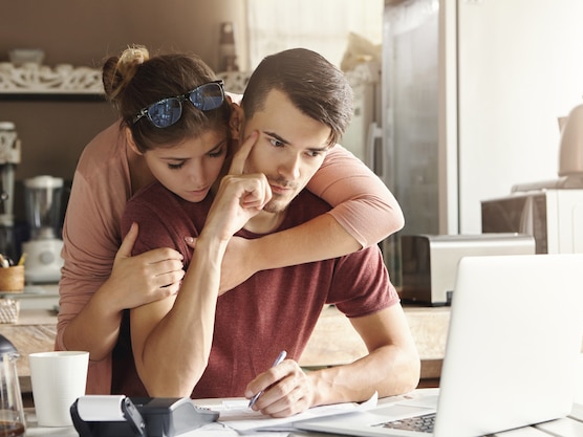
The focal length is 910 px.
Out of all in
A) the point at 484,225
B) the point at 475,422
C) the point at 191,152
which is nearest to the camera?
the point at 475,422

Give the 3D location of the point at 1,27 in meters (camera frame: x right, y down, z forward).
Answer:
(-1.36, -0.89, 4.27)

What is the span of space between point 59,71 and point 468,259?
3.21m

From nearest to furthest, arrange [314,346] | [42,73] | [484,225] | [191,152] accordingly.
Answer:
[191,152]
[314,346]
[484,225]
[42,73]

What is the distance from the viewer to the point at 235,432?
1234 millimetres

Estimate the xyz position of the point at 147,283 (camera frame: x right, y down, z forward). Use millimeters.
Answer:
(-250, 113, 1582)

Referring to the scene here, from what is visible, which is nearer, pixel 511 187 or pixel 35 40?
pixel 511 187

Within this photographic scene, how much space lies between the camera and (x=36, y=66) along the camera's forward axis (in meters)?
3.97

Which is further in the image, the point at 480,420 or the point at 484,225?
the point at 484,225

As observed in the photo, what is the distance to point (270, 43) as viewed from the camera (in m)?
4.50

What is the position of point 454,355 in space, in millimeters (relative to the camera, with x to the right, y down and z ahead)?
(205, 173, 1143)

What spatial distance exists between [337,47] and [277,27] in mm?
313

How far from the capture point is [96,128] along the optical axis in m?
4.31

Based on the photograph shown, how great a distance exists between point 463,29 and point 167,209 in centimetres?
182

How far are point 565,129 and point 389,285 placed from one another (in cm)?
142

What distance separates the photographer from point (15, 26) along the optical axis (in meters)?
4.29

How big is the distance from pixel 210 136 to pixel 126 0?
3.02 metres

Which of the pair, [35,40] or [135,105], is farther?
[35,40]

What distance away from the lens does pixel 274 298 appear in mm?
1781

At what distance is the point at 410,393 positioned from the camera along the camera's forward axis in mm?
1572

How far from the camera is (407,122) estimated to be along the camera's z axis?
3547 mm

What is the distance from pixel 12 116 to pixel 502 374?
3.50 m

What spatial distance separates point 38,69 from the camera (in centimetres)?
399
